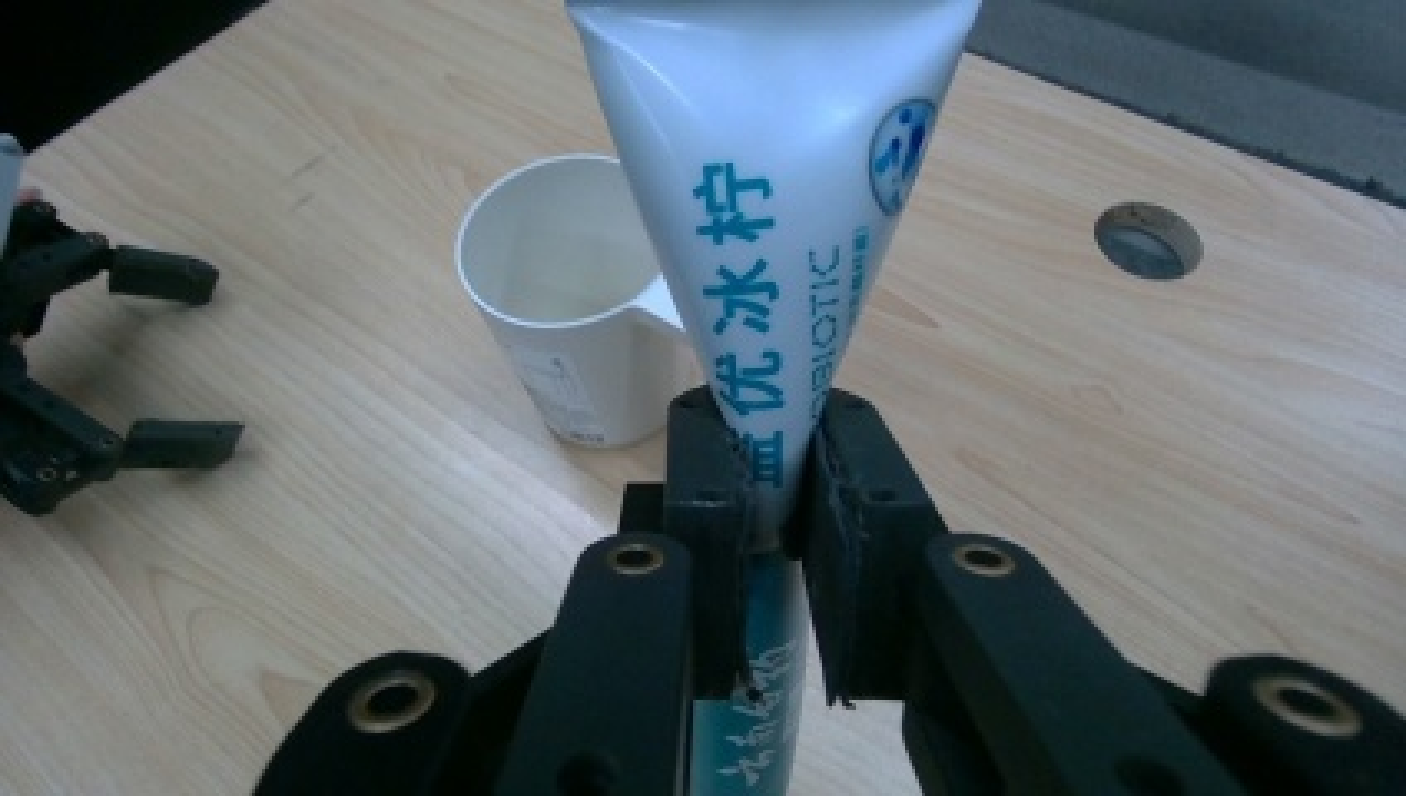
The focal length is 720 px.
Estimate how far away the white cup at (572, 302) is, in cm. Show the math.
Actual size ~ 11.1 cm
Edge pixels: (521, 170), (626, 443)
Apparent size = sqrt((626 - 521)**2 + (443 - 170)**2) = 292 px
Distance from the camera = focal length * actual size / apparent size = 720 * 11.1 / 292 = 27.4 cm
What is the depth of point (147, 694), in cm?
26.4
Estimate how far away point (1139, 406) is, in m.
0.308
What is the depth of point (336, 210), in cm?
38.4
